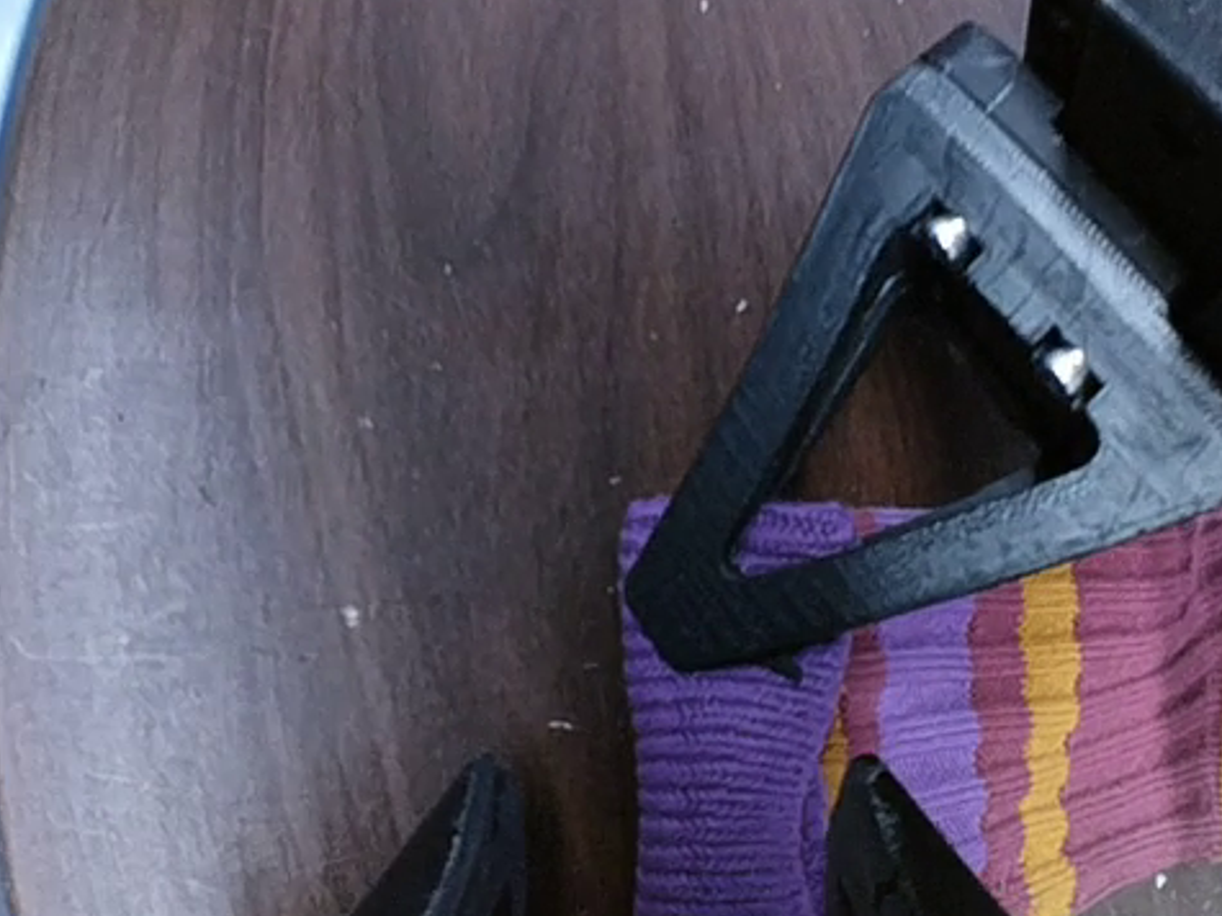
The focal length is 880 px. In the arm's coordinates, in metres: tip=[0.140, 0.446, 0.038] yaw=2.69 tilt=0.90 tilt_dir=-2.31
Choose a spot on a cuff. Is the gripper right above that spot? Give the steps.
Cuff: pixel (711, 750)
Going straight down, the gripper lands at: (633, 788)
Gap right in the image ≈ 0.009 m
Gap up in the image ≈ 0.005 m
Image right, in the arm's axes = (cos(yaw), sin(yaw)) = (cos(2.69), sin(2.69)) = (-0.900, 0.436)
Image up, in the arm's axes = (-sin(yaw), cos(yaw)) = (-0.436, -0.900)
Move = gap right × image right + gap up × image up = 0.009 × (-0.900, 0.436) + 0.005 × (-0.436, -0.900) = (-0.010, -0.001) m
Goal = tip + move = (0.140, 0.446) + (-0.010, -0.001) = (0.130, 0.445) m
Length of the move = √((-0.010)² + (-0.001)²) = 0.010 m
Lined up (within 0.02 m)? 0.010 < 0.02, so yes
